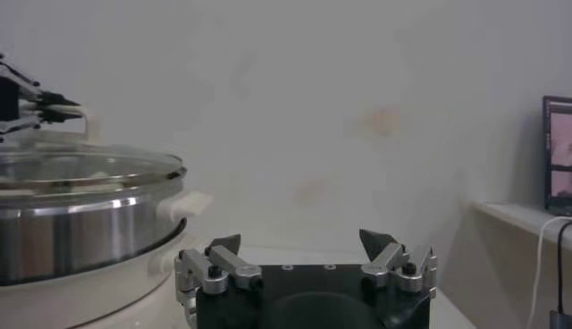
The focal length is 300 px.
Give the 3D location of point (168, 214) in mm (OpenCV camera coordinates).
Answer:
(-132, 50, 323)

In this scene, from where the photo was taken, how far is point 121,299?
0.30 meters

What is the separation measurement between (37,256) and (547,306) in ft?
2.76

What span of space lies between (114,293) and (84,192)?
0.11 m

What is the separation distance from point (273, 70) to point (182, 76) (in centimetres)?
20.4

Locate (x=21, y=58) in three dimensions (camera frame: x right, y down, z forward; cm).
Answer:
(-58.9, -24.0, 64.6)

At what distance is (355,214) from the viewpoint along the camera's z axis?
70.4 cm

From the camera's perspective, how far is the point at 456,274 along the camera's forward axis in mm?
724

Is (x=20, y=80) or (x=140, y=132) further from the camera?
(x=140, y=132)

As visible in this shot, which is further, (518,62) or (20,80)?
(518,62)

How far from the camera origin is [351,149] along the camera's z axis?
0.69 m

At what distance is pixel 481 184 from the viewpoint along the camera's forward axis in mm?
698

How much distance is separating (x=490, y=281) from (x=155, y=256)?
30.75 inches

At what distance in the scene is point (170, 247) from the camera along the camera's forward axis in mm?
342

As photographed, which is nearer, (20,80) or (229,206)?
(20,80)

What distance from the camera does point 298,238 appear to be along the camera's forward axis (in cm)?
70.9

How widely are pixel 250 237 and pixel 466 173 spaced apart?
53.3cm

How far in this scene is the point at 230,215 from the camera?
2.301 ft

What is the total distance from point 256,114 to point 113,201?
0.43 metres

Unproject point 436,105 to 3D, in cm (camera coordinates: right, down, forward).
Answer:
(33.8, -14.4, 67.7)

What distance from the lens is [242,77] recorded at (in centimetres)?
66.3
